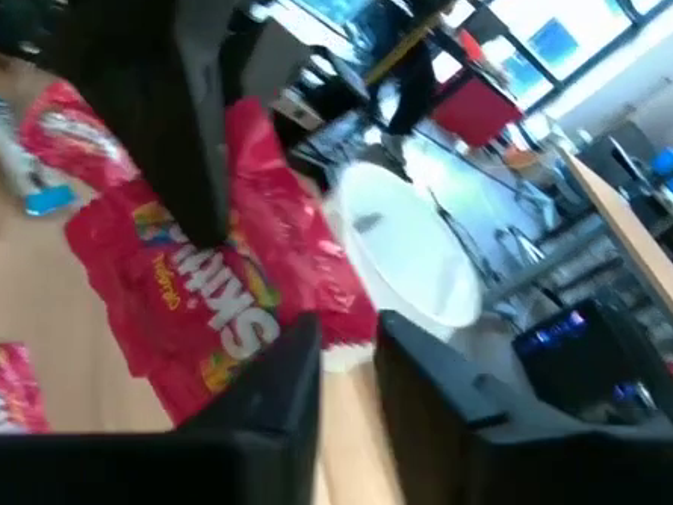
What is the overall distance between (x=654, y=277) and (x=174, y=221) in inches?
80.67

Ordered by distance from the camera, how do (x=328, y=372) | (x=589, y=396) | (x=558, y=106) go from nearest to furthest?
(x=328, y=372) < (x=589, y=396) < (x=558, y=106)

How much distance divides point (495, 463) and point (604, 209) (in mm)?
2219

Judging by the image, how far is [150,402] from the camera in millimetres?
281

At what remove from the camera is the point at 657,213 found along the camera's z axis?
293.1cm

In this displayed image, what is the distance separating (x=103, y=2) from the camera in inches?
4.94

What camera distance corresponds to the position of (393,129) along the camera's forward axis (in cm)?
312.5

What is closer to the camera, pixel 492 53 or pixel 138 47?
pixel 138 47

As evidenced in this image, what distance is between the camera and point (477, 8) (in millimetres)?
2710

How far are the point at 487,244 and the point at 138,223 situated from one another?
3500 mm

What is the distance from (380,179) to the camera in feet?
1.348

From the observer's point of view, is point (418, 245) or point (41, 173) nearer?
point (41, 173)

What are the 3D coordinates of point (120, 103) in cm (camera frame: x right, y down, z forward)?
(-6.2, -4.3, 13.7)

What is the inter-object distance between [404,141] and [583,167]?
126.8cm

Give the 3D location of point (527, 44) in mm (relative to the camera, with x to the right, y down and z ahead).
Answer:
(1734, -1903, 4562)

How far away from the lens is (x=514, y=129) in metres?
4.934

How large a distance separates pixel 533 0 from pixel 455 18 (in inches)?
86.53

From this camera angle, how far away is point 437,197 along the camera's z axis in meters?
3.358

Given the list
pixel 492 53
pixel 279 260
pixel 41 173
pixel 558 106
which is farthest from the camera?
pixel 558 106

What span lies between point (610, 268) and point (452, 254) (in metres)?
3.128

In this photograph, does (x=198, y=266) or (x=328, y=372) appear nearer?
(x=198, y=266)

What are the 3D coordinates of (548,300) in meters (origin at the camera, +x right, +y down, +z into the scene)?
(1.393, 0.315, 3.333)

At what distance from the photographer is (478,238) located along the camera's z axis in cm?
342.8
